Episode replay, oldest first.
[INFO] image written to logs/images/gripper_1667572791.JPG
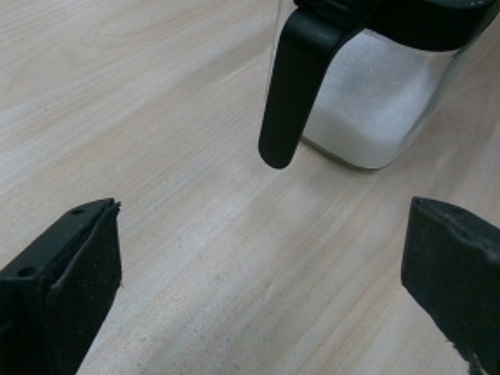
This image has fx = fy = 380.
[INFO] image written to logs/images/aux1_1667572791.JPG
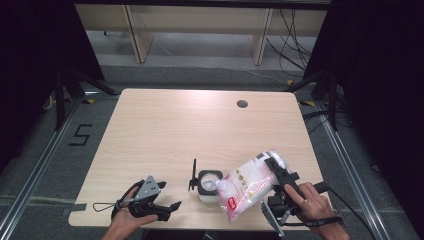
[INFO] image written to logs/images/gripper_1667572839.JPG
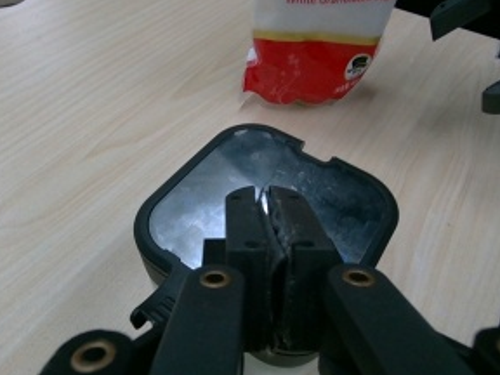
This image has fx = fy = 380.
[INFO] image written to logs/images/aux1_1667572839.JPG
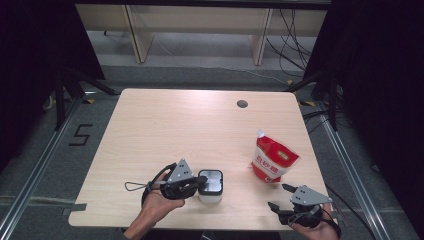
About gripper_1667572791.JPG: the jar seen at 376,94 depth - 6 inches
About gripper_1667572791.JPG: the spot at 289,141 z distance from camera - 6 inches
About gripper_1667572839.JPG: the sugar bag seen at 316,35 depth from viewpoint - 10 inches
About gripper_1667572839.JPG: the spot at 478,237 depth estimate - 9 inches
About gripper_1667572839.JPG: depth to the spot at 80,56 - 13 inches
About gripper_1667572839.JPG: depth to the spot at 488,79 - 14 inches
